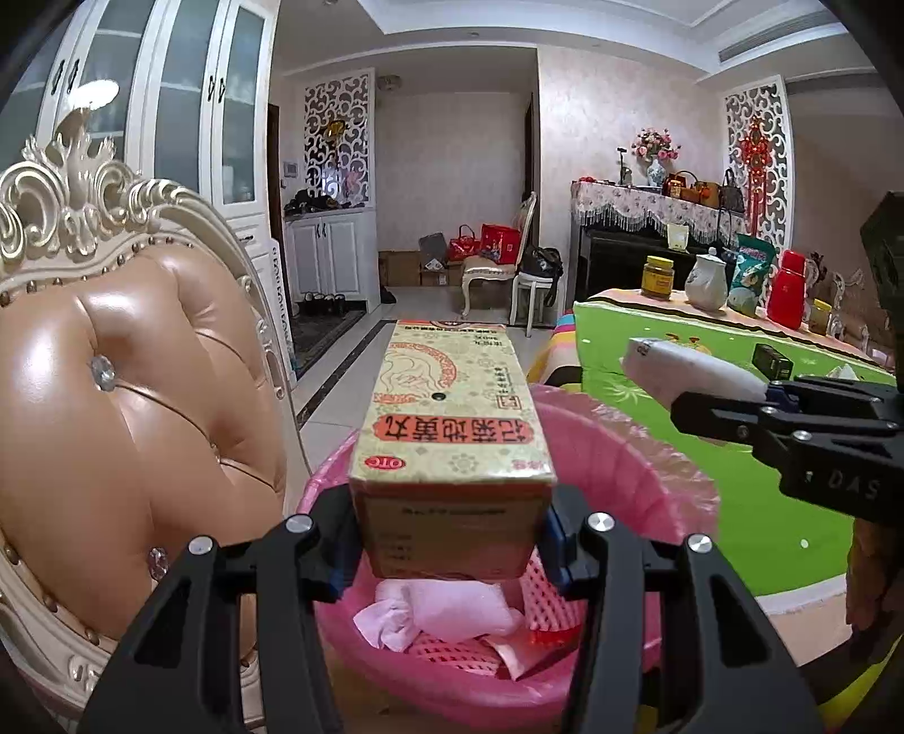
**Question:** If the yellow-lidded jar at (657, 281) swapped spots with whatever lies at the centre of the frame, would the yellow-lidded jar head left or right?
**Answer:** left

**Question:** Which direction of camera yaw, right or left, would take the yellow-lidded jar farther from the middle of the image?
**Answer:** left

